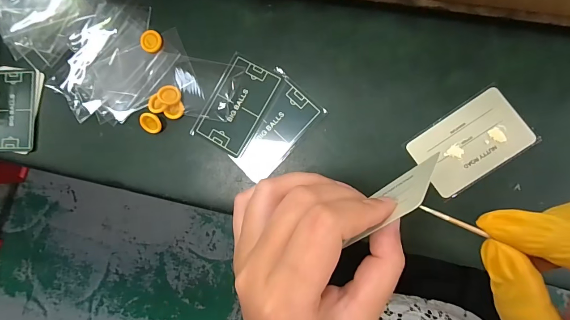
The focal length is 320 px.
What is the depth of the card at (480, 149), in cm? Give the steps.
Endpoints: (430, 183), (525, 121)
Physical size: about 9.1 cm
Apparent size = sqrt((525 - 430)^2 + (183 - 121)^2) = 113 px
Depth = focal length * physical size / apparent size = 320 * 9.1 / 113 = 25.8 cm
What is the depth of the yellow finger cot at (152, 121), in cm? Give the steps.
Endpoints: (139, 123), (161, 123)
Physical size: about 2.1 cm
Apparent size = 161 - 139 = 22 px
Depth = focal length * physical size / apparent size = 320 * 2.1 / 22 = 30.5 cm
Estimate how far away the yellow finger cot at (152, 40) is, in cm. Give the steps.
Endpoints: (151, 29), (151, 53)
Physical size: about 2.3 cm
Apparent size = 53 - 29 = 24 px
Depth = focal length * physical size / apparent size = 320 * 2.3 / 24 = 30.7 cm
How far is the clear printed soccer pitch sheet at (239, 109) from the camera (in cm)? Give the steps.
Endpoints: (259, 65), (214, 144)
Physical size: about 8.2 cm
Apparent size = sqrt((259 - 214)^2 + (144 - 65)^2) = 91 px
Depth = focal length * physical size / apparent size = 320 * 8.2 / 91 = 28.8 cm
